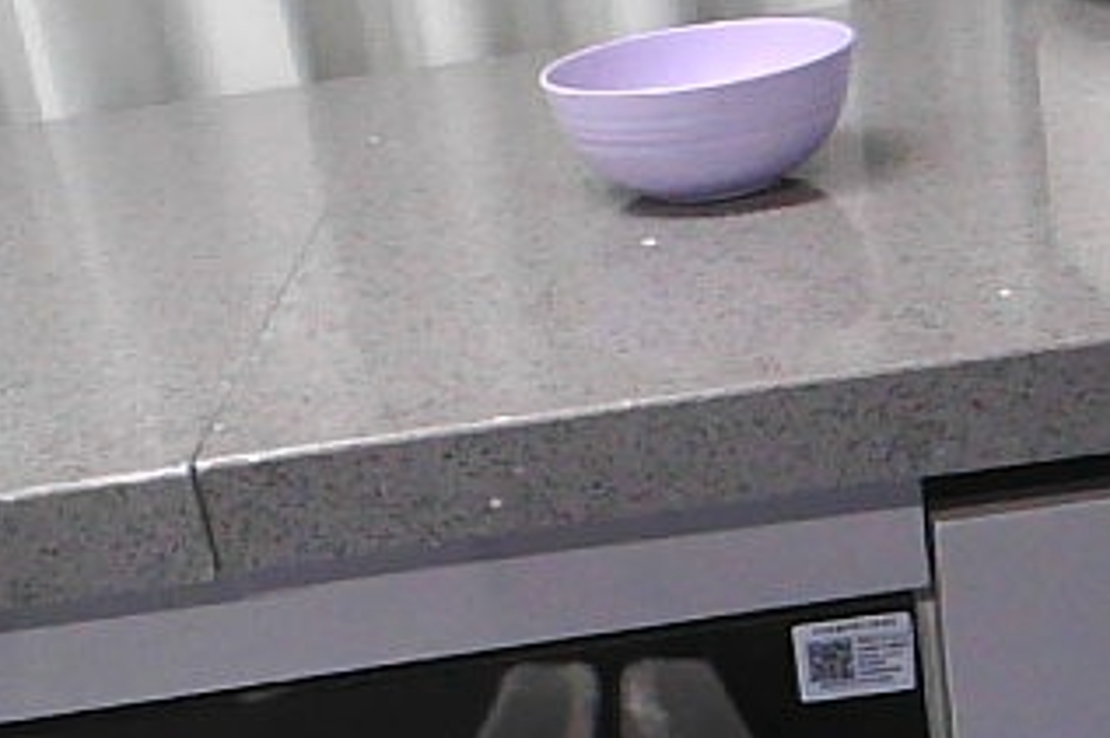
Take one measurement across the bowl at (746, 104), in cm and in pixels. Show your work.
Physical size ≈ 11.5 cm
Opposite edges: (570, 134), (846, 88)
Size in pixels = √((846 - 570)² + (134 - 88)²) = 280 px
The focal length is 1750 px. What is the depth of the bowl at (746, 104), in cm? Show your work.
Distance = focal length · physical size / size in pixels = 1750 · 11.5 / 280 = 71.9 cm
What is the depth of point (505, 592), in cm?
58.2
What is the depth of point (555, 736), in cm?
10.4
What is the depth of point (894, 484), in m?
0.568
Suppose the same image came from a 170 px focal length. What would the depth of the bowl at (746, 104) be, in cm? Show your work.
Distance = focal length · physical size / size in pixels = 170 · 11.5 / 280 = 7.0 cm
